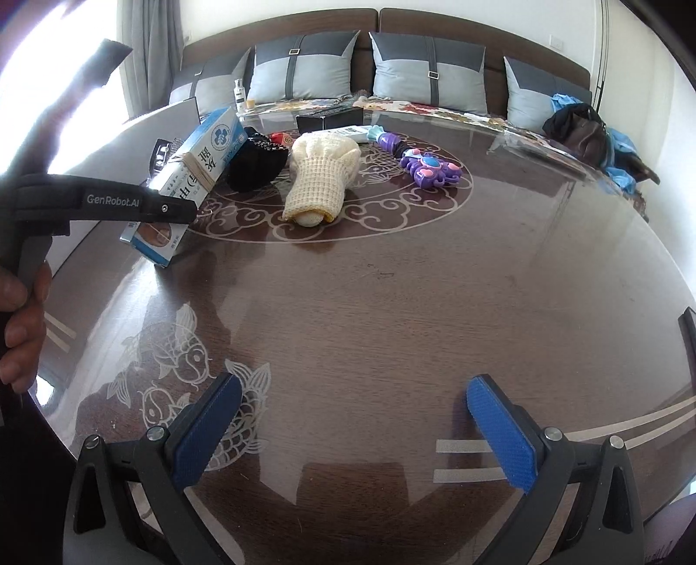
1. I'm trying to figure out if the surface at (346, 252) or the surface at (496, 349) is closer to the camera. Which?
The surface at (496, 349) is in front.
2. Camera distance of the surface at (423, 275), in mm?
I'd estimate 160mm.
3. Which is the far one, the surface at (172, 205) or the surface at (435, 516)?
The more distant is the surface at (172, 205).
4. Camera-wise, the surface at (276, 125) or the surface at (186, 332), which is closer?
It looks like the surface at (186, 332) is nearer.
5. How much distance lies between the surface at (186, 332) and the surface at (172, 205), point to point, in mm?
Approximately 90mm.
